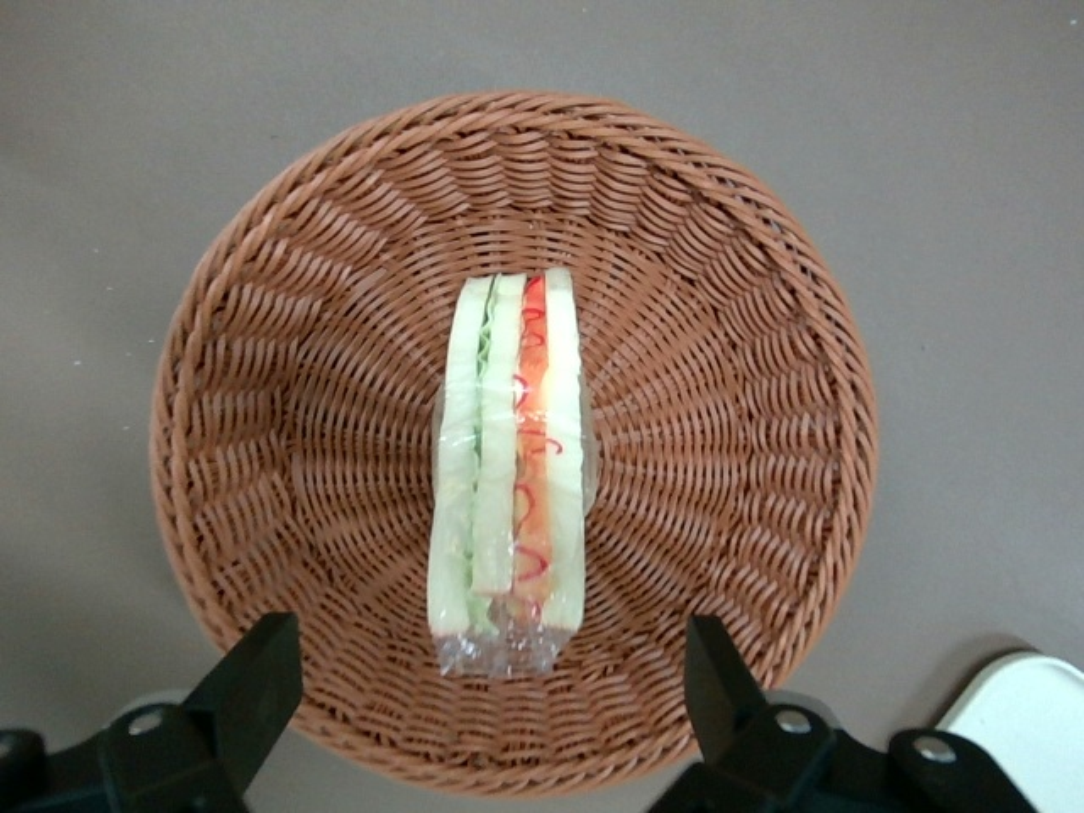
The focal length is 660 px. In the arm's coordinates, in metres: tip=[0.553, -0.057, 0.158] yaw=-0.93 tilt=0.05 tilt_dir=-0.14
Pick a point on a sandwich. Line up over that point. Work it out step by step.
Sandwich: at (510, 492)
Spot straight below the gripper: (501, 575)
Offset right in the picture ≈ 0.004 m
Offset up in the picture ≈ 0.022 m
Picture right, in the arm's axes = (cos(yaw), sin(yaw)) = (cos(-0.93), sin(-0.93)) = (0.598, -0.802)
Picture up, in the arm's axes = (-sin(yaw), cos(yaw)) = (0.802, 0.598)
Move = offset right * picture right + offset up * picture up = 0.004 * (0.598, -0.802) + 0.022 * (0.802, 0.598) = (0.020, 0.010) m
Target = tip + move = (0.553, -0.057) + (0.020, 0.010) = (0.573, -0.047) m
Distance to move = sqrt(0.020^2 + 0.010^2) = 0.022 m
Lined up before moving (within 0.02 m)? 0.022 >= 0.02, so no
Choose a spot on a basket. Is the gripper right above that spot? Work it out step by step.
Basket: at (256, 339)
Spot straight below the gripper: (501, 575)
Offset right in the picture ≈ -0.103 m
Offset up in the picture ≈ 0.071 m
Picture right, in the arm's axes = (cos(yaw), sin(yaw)) = (cos(-0.93), sin(-0.93)) = (0.598, -0.802)
Picture up, in the arm's axes = (-sin(yaw), cos(yaw)) = (0.802, 0.598)
Move = offset right * picture right + offset up * picture up = -0.103 * (0.598, -0.802) + 0.071 * (0.802, 0.598) = (-0.005, 0.125) m
Target = tip + move = (0.553, -0.057) + (-0.005, 0.125) = (0.548, 0.068) m
Distance to move = sqrt((-0.005)^2 + 0.125^2) = 0.125 m
Lined up (within 0.02 m)? 0.125 >= 0.02, so no
